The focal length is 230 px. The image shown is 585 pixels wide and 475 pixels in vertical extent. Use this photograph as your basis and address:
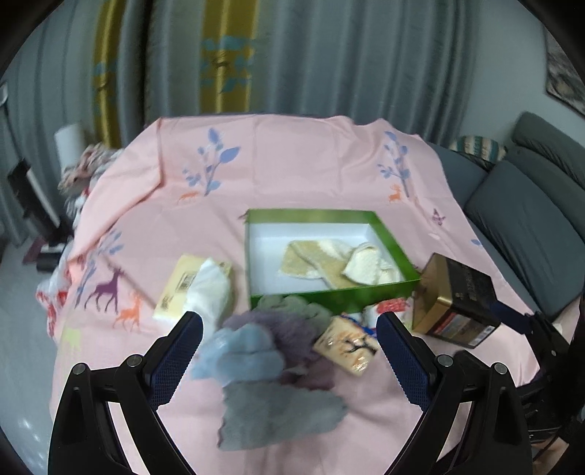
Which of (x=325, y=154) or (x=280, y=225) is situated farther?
(x=325, y=154)

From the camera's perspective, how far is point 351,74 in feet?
2.665

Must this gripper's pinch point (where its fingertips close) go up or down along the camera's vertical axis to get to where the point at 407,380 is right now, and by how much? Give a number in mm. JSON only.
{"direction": "down", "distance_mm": 18}

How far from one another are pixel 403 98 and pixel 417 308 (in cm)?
115.7

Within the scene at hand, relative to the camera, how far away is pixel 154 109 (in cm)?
73.8

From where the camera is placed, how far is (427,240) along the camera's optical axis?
518 mm

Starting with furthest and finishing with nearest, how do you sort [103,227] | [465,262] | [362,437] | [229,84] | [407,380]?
[229,84] > [465,262] > [103,227] > [362,437] > [407,380]

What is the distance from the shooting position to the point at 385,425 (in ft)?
0.666

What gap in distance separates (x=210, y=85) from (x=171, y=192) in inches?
22.95

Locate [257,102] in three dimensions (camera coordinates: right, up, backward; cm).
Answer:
(-14.8, 66.2, -85.4)

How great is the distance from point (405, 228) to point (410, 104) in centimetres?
90.6

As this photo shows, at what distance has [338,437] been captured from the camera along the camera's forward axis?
0.636 ft

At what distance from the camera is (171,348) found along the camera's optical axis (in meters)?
0.074

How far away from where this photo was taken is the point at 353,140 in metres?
0.619

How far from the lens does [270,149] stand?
58.1cm

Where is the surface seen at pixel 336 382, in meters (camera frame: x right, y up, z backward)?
(0.060, -0.174, -0.254)

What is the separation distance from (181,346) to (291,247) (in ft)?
1.162

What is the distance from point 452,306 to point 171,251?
0.489 meters

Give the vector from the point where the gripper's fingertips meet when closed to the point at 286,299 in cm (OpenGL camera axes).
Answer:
(-0.4, -2.5, -13.3)

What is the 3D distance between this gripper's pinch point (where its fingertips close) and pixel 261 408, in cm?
11.8

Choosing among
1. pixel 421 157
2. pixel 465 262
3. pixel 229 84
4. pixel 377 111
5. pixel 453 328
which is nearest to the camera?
pixel 453 328

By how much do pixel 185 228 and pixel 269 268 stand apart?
21.2cm

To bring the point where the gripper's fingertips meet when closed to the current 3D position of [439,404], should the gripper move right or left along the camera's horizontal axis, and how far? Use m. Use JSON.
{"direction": "right", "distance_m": 0.043}

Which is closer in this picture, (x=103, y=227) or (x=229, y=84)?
(x=103, y=227)

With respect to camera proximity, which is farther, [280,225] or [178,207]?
[178,207]

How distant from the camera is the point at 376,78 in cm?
82.0

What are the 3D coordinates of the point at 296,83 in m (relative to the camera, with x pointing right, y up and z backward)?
(0.028, 0.750, -0.816)
